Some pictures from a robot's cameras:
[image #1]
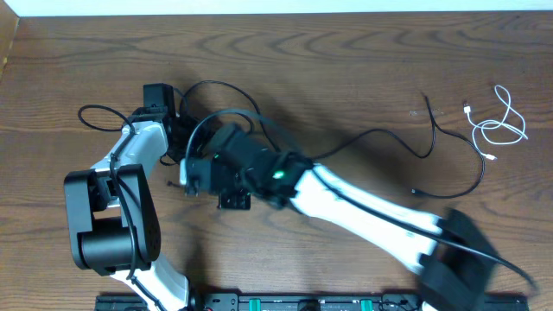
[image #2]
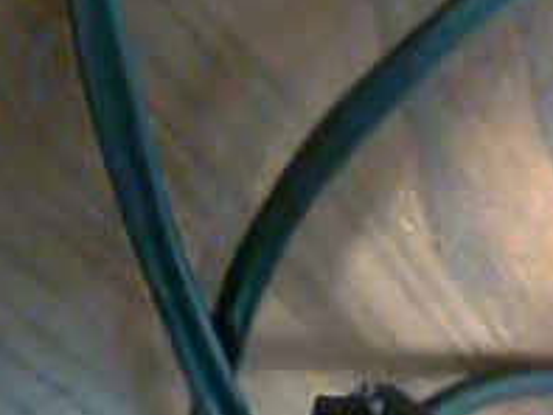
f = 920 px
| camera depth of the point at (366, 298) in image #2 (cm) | 12.9 |
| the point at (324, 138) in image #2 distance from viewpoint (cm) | 10.8 |
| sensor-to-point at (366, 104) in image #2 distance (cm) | 10.9 |
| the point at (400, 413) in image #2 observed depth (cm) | 8.7 |
